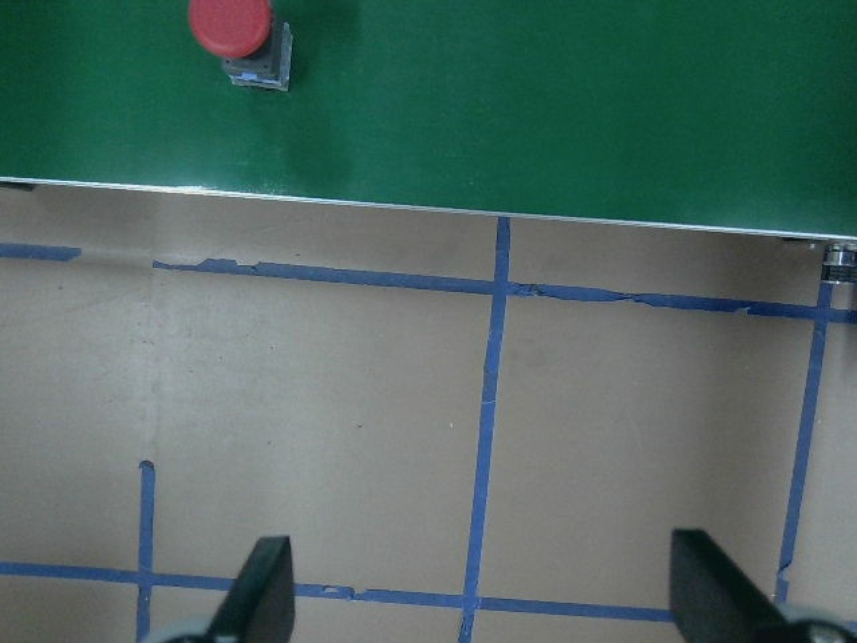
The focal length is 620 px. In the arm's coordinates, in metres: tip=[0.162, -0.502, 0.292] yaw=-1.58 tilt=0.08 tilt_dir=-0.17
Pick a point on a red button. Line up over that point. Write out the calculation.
Red button: pixel (230, 27)
Spot straight below the gripper: (444, 388)
Offset right in the image ≈ -0.103 m
Offset up in the image ≈ 0.198 m
Image right, in the arm's axes = (cos(yaw), sin(yaw)) = (cos(-1.58), sin(-1.58)) = (-0.009, -1.000)
Image up, in the arm's axes = (-sin(yaw), cos(yaw)) = (1.000, -0.009)
Move = offset right × image right + offset up × image up = -0.103 × (-0.009, -1.000) + 0.198 × (1.000, -0.009) = (0.199, 0.101) m
Target = tip + move = (0.162, -0.502) + (0.199, 0.101) = (0.361, -0.401) m
Distance to move = √(0.199² + 0.101²) = 0.223 m
Lined up to begin with (within 0.02 m)? 0.223 ≥ 0.02, so no
